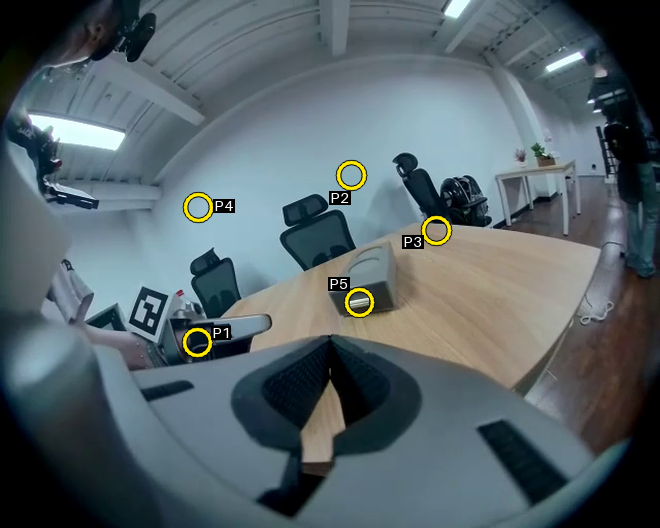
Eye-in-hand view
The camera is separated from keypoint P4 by 147.8 cm.
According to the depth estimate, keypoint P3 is 54.7 cm from the camera.
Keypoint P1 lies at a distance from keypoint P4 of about 208.6 cm.
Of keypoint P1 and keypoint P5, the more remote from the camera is keypoint P5.
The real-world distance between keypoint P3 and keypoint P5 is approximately 50.0 cm.
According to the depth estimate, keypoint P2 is 143.5 cm from the camera.
